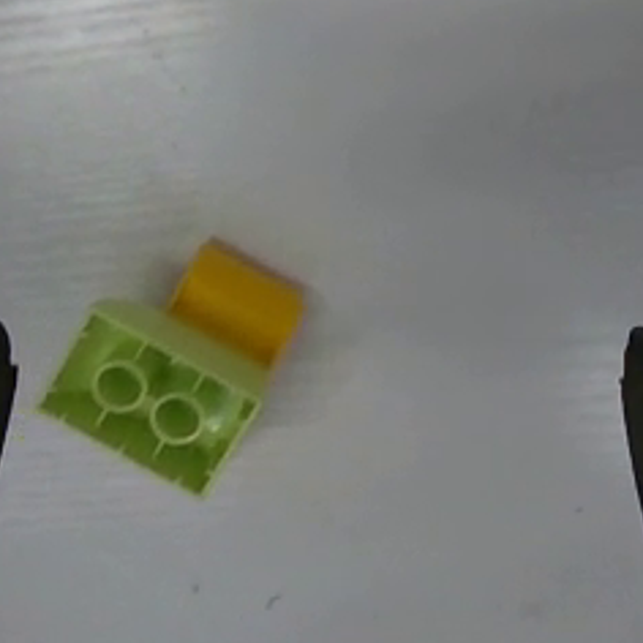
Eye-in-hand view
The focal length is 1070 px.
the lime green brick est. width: 46 millimeters
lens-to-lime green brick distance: 258 millimeters
